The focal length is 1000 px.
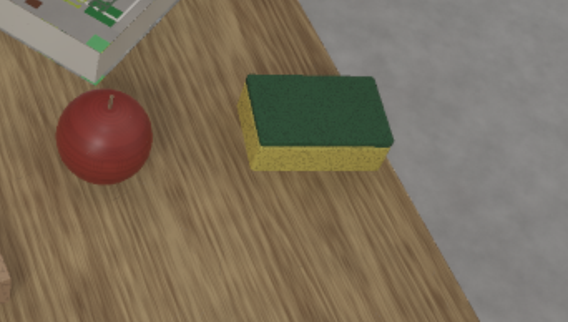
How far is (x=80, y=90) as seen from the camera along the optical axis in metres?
0.685

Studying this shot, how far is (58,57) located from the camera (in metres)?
0.692

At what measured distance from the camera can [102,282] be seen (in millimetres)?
596

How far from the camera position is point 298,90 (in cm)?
69.1
